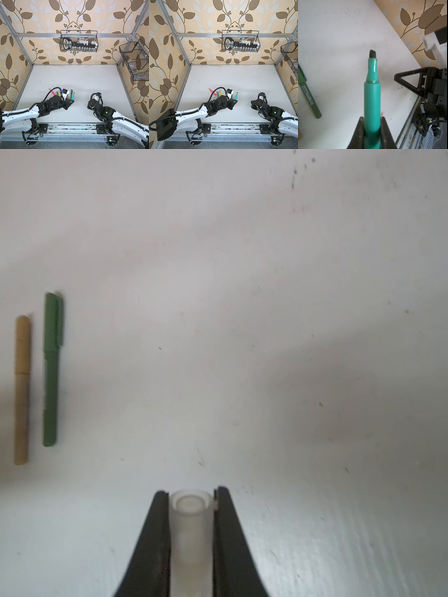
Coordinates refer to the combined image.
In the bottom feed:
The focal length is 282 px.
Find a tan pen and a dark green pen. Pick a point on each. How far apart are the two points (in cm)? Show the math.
Tan pen: pixel (21, 389), depth ≈ 27.4 cm
Dark green pen: pixel (51, 371), depth ≈ 25.9 cm
Gap across the image ≈ 4.0 cm
Depth gap = 27.4 − 25.9 = 1.5 cm
Straight-line distance = √(gap across the image² + depth gap²) = √(4.0² + 1.5²) = 4.3 cm
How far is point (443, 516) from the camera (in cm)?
13.0
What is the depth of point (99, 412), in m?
0.23
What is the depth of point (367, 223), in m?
0.17
